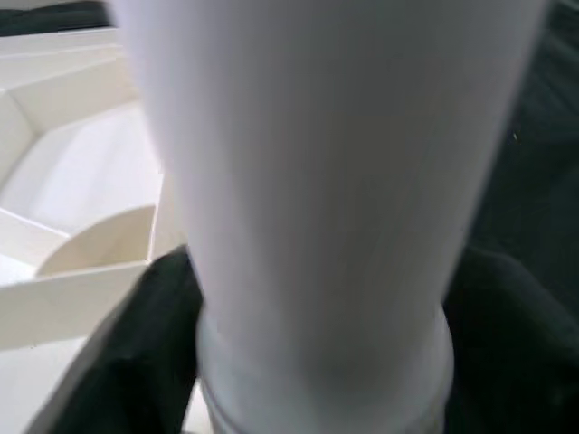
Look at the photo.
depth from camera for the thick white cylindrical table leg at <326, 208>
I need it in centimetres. Approximately 4.7 centimetres.
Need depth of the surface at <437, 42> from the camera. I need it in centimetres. Approximately 3.7 centimetres.
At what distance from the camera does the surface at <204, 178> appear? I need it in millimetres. Approximately 53 millimetres.
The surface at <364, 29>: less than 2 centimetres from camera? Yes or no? No.
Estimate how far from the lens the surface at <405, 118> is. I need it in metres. Approximately 0.041 metres.
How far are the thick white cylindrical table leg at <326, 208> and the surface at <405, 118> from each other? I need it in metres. Approximately 0.014 metres.
